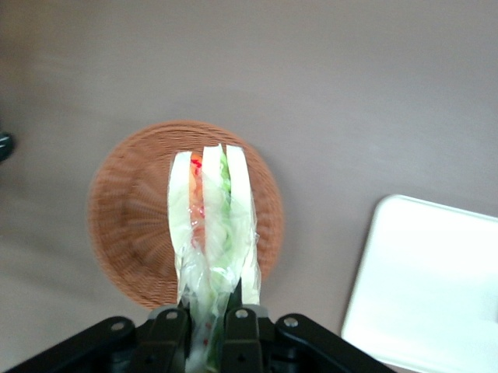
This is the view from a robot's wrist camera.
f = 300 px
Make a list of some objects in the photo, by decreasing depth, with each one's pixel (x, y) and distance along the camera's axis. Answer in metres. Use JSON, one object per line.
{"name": "black plastic object", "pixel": [7, 142], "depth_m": 0.500}
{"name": "brown wicker basket", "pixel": [129, 231], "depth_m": 0.493}
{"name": "white plastic tray", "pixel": [424, 298], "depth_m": 0.472}

